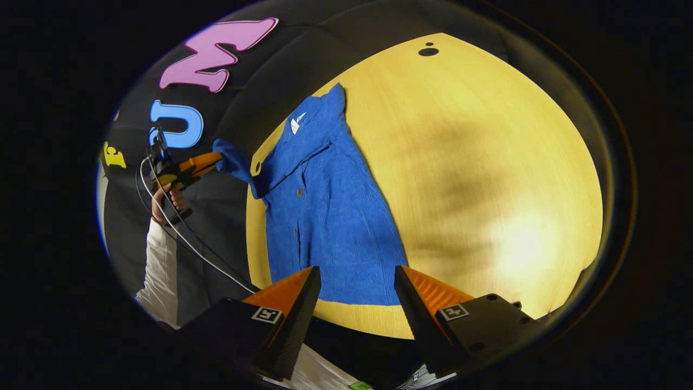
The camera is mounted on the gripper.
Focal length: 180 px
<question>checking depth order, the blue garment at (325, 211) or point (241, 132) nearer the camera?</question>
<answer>The closer one is the blue garment at (325, 211).</answer>
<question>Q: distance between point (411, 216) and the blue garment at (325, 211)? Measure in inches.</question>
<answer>Straight line: 7 in.</answer>
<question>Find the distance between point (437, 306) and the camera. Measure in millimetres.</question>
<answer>Somewhere near 70 mm.</answer>
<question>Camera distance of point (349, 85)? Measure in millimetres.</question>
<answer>That's 394 mm.</answer>
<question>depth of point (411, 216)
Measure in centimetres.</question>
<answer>Roughly 23 cm from the viewpoint.</answer>
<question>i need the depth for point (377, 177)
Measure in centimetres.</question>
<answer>Somewhere near 29 cm.</answer>
